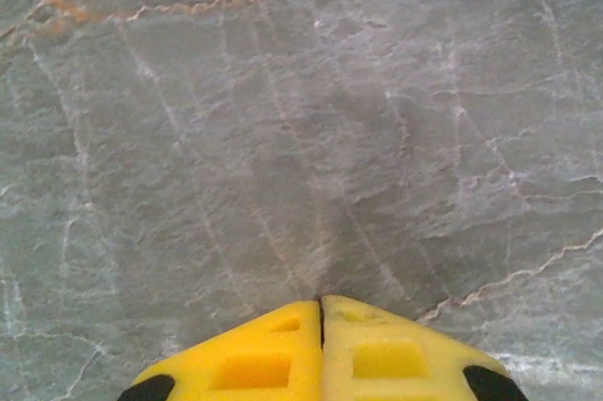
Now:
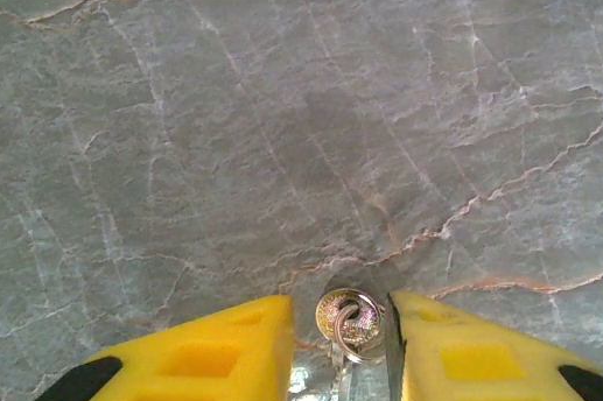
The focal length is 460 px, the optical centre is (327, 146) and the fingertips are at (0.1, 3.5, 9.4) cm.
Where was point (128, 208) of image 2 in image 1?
[37, 276]
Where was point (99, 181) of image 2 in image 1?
[6, 242]
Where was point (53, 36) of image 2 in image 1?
out of view
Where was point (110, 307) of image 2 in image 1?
[4, 391]
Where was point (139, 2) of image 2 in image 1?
[70, 39]
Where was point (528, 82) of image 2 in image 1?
[521, 166]
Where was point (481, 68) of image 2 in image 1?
[464, 145]
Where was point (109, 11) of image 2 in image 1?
[35, 46]
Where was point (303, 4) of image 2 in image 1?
[259, 54]
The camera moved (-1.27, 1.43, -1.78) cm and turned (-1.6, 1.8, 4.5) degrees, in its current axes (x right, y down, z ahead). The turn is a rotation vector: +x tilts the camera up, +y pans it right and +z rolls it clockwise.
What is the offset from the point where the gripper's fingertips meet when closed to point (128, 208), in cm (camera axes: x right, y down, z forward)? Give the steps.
Same point in image 1: (37, 276)
Lens distortion: small
Without the rotation = (37, 276) rotated by (1.6, -1.8, -4.5) degrees = (30, 288)
Parallax in x = 30 - 128 = -98 px
Pixels from centre = 30 - 327 = -297 px
Depth = (focal length * move right - pixels from centre * move ahead) / parallax = (460 * (-1.27) - (-297) * (-1.78)) / (-98) = (-584.2 - 528.66) / (-98) = -1112.86 / (-98) = 11.4 cm
Right of the camera = (x - centre x) * depth / focal length = (128 - 327) * 11.4 / 460 = -4.9 cm
Down from the camera = (y - centre y) * depth / focal length = (208 - 146) * 11.4 / 460 = 1.5 cm
Offset = (right, down, depth) - fingertips = (-4.9, 1.5, 11.4) - (0.1, 3.5, 9.4) = (-5.0, -2.0, 2.0) cm
Between the fingers? no
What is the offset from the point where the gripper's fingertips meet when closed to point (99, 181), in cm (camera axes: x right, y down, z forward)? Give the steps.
Same point in image 1: (6, 242)
Lens distortion: small
Without the rotation = (6, 242) rotated by (1.6, -1.8, -4.5) degrees = (-6, 256)
Parallax in x = -6 - 99 = -105 px
Pixels from centre = -6 - 327 = -333 px
Depth = (focal length * move right - pixels from centre * move ahead) / parallax = (460 * (-1.27) - (-333) * (-1.78)) / (-105) = (-584.2 - 592.74) / (-105) = -1176.94 / (-105) = 11.2 cm
Right of the camera = (x - centre x) * depth / focal length = (99 - 327) * 11.2 / 460 = -5.6 cm
Down from the camera = (y - centre y) * depth / focal length = (181 - 146) * 11.2 / 460 = 0.9 cm
Offset = (right, down, depth) - fingertips = (-5.6, 0.9, 11.2) - (0.1, 3.5, 9.4) = (-5.7, -2.6, 1.8) cm
Between the fingers? no
